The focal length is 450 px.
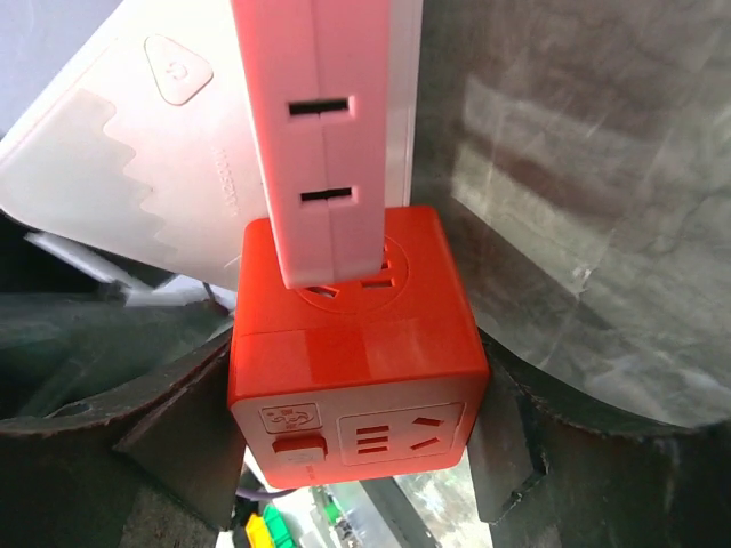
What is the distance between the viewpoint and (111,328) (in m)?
0.136

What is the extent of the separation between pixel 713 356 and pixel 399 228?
0.078 m

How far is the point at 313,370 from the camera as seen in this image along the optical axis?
0.325 ft

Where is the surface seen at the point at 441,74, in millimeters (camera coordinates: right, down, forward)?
(18, -54, 122)

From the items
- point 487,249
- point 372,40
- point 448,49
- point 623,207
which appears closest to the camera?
point 372,40

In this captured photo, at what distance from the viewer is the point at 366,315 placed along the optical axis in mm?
109

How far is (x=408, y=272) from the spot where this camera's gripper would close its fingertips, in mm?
39

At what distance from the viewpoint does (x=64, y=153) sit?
11.0 centimetres

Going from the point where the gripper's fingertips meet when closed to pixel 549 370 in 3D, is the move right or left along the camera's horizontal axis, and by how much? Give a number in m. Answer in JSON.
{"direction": "right", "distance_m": 0.059}

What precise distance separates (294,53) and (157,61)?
0.053 m

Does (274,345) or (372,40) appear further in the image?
(274,345)

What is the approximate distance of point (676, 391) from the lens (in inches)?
3.97

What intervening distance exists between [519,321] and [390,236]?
5.0cm

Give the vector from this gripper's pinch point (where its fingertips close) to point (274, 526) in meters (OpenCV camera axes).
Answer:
(-0.444, 1.137, 1.868)

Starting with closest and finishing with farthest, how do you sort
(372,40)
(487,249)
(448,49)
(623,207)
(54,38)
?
(372,40)
(623,207)
(448,49)
(487,249)
(54,38)

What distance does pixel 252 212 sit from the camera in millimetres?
129

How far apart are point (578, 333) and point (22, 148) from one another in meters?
0.148

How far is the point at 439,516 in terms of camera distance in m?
0.307

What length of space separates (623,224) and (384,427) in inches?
2.85

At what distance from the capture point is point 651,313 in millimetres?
98

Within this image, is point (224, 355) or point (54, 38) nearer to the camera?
point (224, 355)

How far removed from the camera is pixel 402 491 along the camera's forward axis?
1.197ft

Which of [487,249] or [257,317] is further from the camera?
[487,249]

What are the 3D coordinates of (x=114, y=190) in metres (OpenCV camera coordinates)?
(-0.069, -0.022, 0.119)

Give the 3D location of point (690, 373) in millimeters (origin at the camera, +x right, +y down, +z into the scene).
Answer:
(69, 22, 96)

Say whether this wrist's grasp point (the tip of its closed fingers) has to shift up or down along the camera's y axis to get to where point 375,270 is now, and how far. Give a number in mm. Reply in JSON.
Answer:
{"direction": "up", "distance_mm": 19}
